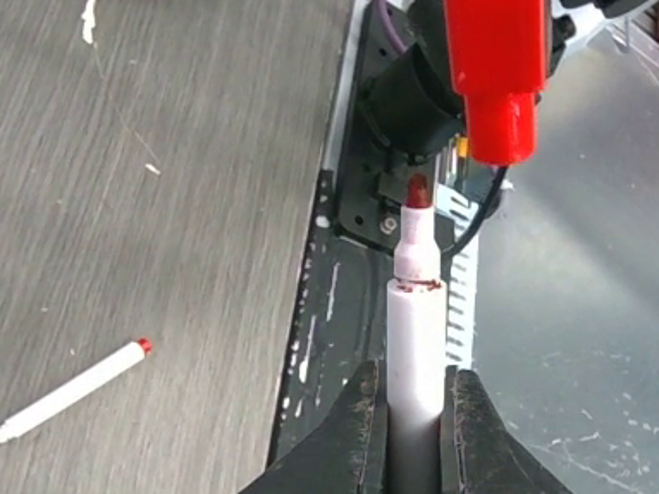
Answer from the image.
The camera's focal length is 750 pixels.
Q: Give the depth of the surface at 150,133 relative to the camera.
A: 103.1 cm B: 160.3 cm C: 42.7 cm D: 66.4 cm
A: C
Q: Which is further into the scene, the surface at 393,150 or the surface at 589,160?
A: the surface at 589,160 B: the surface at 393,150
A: A
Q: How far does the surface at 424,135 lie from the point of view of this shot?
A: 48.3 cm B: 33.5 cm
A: A
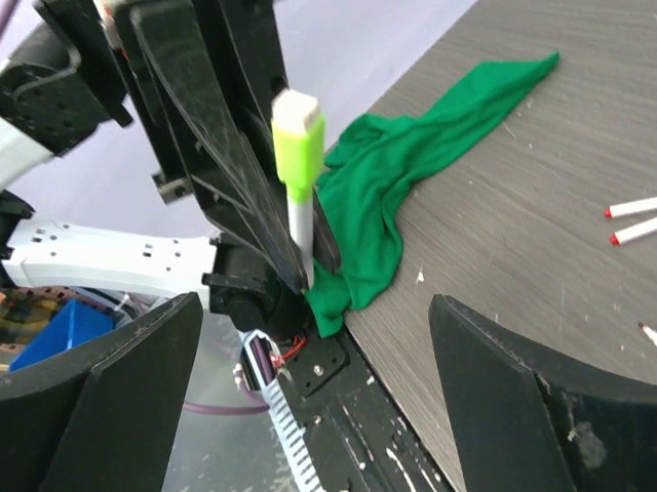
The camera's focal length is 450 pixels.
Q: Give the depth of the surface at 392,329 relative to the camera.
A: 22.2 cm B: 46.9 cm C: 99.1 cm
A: B
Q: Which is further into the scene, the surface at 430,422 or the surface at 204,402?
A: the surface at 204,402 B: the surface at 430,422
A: A
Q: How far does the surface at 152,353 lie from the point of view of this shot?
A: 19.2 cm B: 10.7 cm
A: B
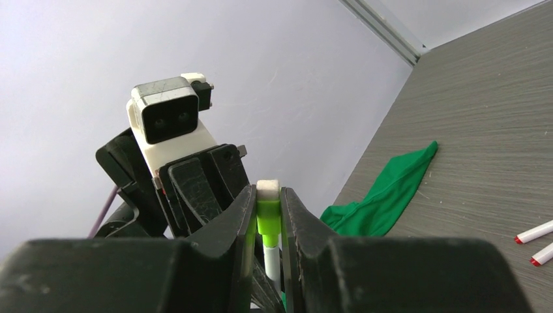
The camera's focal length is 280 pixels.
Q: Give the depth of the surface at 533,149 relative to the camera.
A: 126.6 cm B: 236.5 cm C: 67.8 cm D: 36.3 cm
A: D
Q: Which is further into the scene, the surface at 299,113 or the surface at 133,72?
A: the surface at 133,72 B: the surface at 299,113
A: B
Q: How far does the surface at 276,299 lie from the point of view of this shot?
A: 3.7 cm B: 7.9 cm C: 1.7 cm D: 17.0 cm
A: D
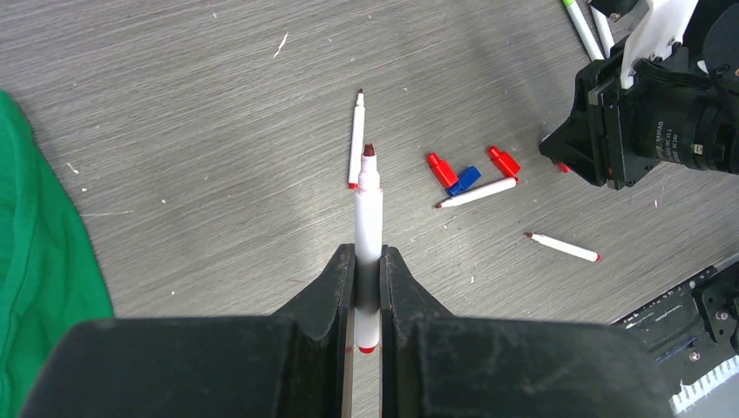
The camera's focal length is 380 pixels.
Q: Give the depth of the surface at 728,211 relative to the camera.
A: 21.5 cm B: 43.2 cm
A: B
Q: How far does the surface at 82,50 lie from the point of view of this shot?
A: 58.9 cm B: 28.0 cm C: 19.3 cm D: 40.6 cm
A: B
